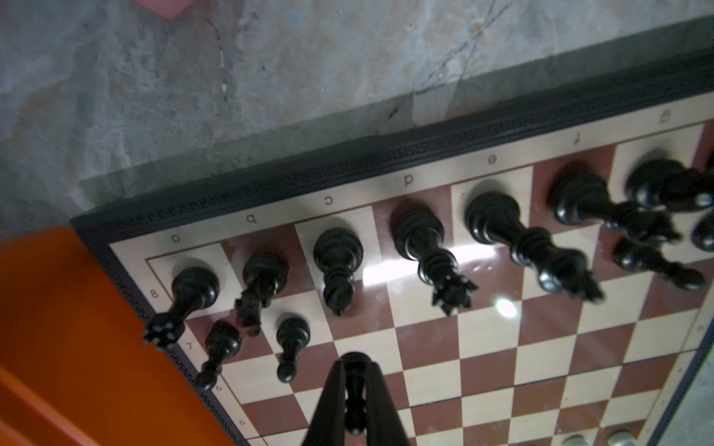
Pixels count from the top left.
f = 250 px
What's the distance from my viewpoint to the black pawn at (355,398) in centimeters? Answer: roughly 8.5 centimeters
Depth of the point at (166,229) from the viewer in centimeters? Answer: roughly 9.7 centimeters
Tell me the distance from the viewpoint to the point at (542,38). Measure in centimeters. Answer: roughly 9.1 centimeters
